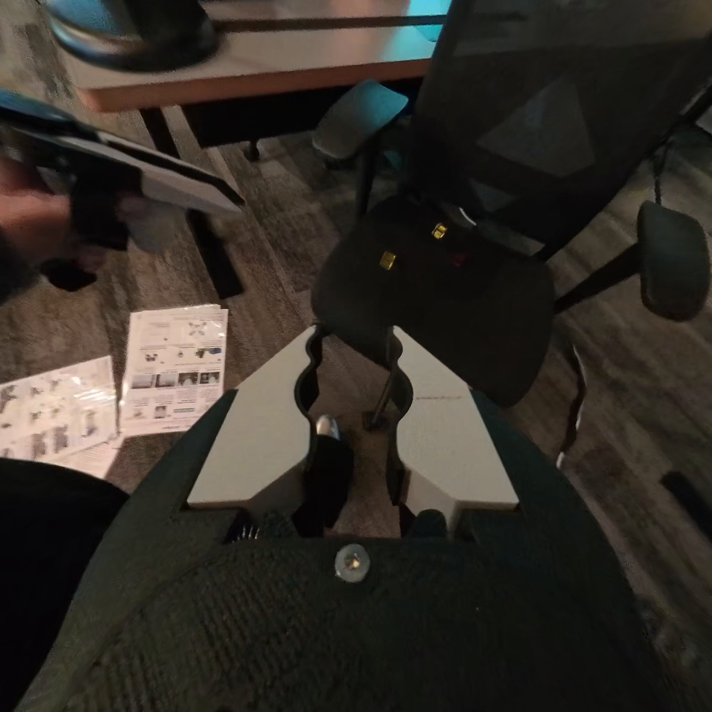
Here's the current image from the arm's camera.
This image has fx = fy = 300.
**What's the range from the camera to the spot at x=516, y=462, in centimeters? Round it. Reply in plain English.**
Measured from the camera, the spot at x=516, y=462 is 7 cm away.

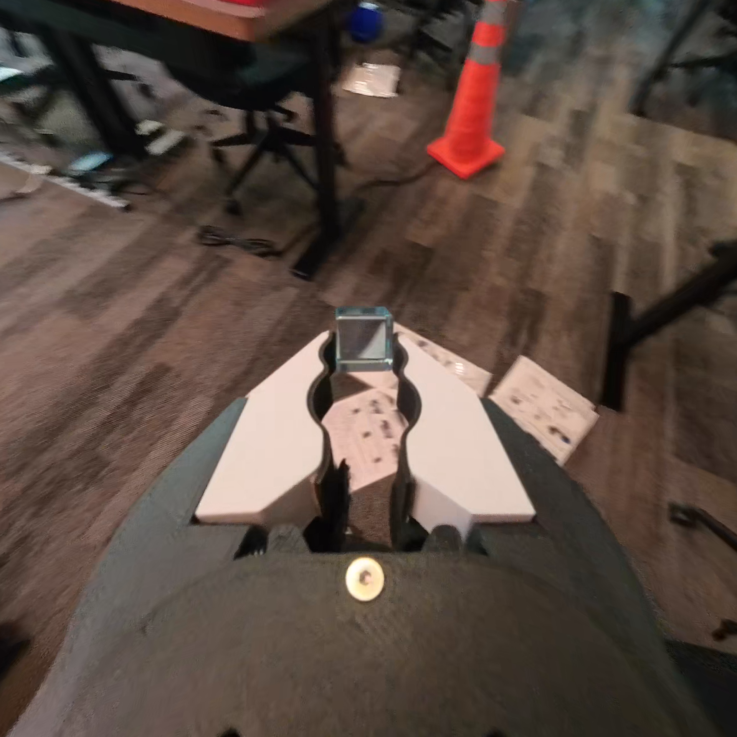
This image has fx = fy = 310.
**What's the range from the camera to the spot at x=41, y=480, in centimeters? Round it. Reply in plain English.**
Measured from the camera, the spot at x=41, y=480 is 88 cm away.

